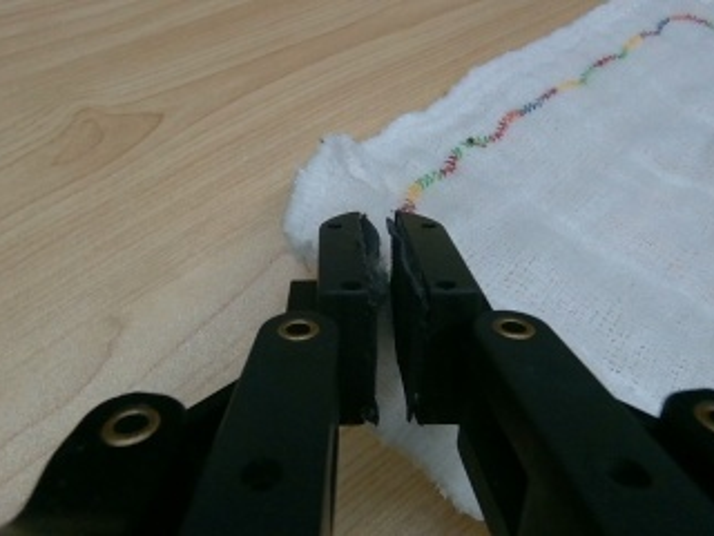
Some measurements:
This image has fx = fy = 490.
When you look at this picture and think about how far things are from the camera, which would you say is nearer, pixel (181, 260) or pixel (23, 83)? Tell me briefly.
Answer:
Closer: pixel (181, 260)
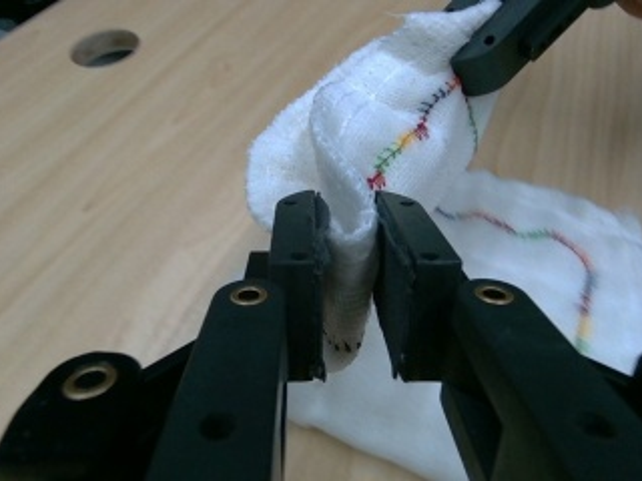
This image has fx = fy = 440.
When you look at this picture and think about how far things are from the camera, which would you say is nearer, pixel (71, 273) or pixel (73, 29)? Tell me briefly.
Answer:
Closer: pixel (71, 273)
